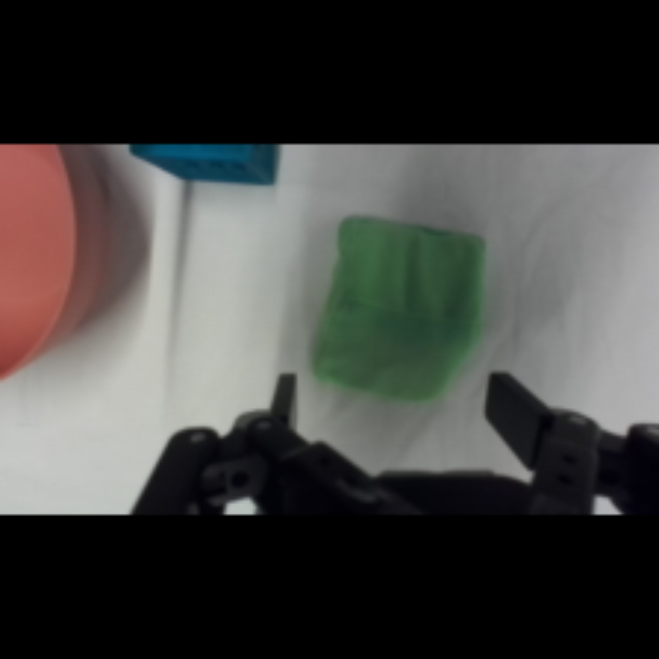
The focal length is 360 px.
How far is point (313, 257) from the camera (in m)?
0.213
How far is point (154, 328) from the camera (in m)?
0.226
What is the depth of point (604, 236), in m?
0.202
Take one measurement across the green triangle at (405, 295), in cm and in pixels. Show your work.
Physical size ≈ 9.4 cm
Endpoints: (384, 396), (421, 227)
Apparent size = √((421 − 384)² + (396 − 227)²) = 173 px
